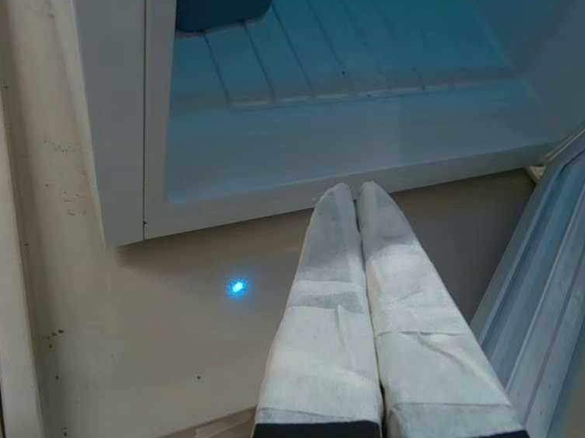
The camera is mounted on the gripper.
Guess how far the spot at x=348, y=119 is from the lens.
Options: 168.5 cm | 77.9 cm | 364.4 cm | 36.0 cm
36.0 cm
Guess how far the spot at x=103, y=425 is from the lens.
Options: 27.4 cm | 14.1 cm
27.4 cm
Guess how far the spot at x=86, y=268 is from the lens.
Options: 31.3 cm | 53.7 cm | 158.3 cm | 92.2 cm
31.3 cm
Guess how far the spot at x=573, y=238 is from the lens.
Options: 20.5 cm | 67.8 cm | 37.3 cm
37.3 cm
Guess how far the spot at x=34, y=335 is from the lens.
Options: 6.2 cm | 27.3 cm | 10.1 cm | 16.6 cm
27.3 cm
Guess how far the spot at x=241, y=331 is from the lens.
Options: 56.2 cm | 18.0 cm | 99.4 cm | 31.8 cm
31.8 cm
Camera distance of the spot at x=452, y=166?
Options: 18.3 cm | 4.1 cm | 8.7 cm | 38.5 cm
38.5 cm
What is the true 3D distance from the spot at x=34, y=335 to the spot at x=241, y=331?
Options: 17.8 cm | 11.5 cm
11.5 cm
